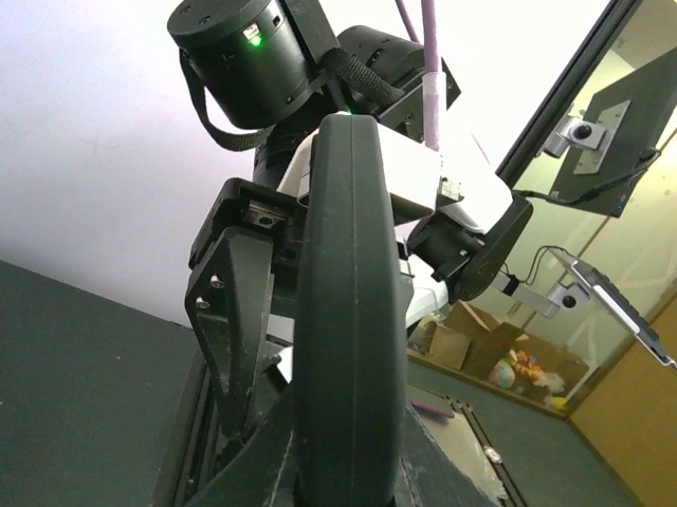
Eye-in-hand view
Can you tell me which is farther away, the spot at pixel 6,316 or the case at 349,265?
The spot at pixel 6,316 sits farther back.
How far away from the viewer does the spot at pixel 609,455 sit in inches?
The spot at pixel 609,455 sits about 118.0 in away.
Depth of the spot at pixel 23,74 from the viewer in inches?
The depth is 21.7 in.
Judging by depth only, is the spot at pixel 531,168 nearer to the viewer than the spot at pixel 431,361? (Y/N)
Y.
